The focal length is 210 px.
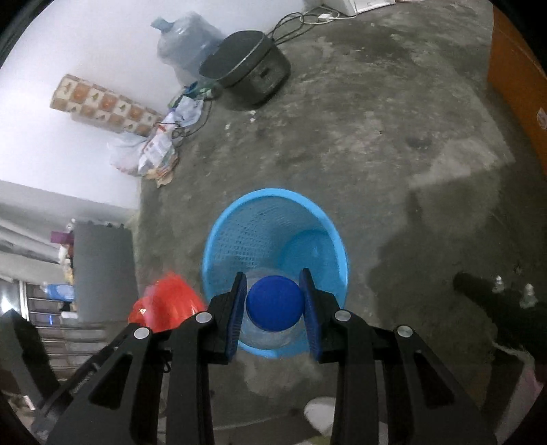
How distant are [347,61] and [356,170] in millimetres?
389

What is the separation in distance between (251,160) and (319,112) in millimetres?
249

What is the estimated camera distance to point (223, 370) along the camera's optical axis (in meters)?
0.58

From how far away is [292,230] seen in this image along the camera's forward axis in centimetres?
45.2

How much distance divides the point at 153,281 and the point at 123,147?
776 mm

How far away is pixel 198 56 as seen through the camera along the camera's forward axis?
0.62 meters

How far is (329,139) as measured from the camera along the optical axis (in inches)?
19.24

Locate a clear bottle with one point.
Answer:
(274, 329)

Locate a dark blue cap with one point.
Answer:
[274, 303]

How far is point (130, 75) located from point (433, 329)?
5.083 ft

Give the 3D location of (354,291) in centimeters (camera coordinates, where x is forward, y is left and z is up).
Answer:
(41.1, -17.6, -13.9)

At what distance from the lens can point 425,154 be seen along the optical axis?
353 mm

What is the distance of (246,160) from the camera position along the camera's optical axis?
2.089 feet

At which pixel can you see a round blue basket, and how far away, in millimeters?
(274, 226), 411 millimeters

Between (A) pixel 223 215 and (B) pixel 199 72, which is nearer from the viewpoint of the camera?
(A) pixel 223 215

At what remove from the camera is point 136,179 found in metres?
1.13

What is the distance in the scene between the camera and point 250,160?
626 mm

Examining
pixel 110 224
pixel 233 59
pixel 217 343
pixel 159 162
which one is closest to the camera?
pixel 217 343

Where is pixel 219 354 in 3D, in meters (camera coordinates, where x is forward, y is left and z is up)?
(0.067, 0.020, -0.048)

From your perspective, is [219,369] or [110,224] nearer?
[219,369]
